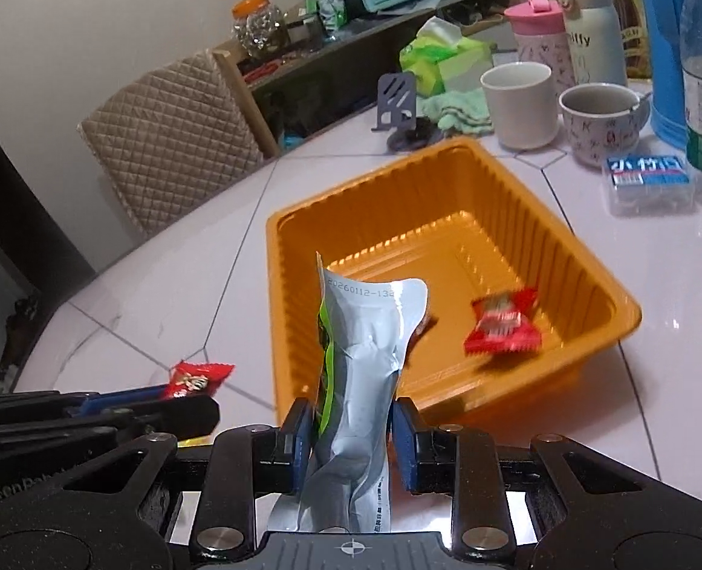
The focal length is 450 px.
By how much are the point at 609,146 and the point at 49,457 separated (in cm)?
47.4

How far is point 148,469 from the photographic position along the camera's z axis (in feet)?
0.24

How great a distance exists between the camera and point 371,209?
0.43 meters

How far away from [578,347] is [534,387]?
0.187 ft

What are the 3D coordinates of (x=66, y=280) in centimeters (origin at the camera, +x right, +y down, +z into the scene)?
(-194.4, -4.7, 266.0)

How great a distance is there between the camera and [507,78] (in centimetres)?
47.9

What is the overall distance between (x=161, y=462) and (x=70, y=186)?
1577 mm

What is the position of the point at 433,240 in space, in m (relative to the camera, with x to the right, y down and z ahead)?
(0.078, -0.042, 0.423)

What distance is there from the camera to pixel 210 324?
0.46 metres

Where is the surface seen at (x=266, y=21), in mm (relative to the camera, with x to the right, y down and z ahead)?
(-241, -759, 1127)

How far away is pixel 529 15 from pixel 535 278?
35.6 cm

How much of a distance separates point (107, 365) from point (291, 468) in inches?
19.23

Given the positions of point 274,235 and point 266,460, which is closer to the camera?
point 266,460

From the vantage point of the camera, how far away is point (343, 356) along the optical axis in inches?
5.45

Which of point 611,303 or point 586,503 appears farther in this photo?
point 611,303

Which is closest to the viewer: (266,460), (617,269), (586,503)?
(586,503)

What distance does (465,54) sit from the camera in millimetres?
593

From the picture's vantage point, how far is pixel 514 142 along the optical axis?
0.48 m

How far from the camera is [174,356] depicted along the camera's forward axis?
0.45 m

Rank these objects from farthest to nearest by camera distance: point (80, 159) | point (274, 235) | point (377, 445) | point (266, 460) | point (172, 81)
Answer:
1. point (80, 159)
2. point (172, 81)
3. point (274, 235)
4. point (377, 445)
5. point (266, 460)

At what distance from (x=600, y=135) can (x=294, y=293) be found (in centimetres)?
32.4

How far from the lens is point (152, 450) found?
0.267 ft

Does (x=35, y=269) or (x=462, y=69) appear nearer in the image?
(x=462, y=69)
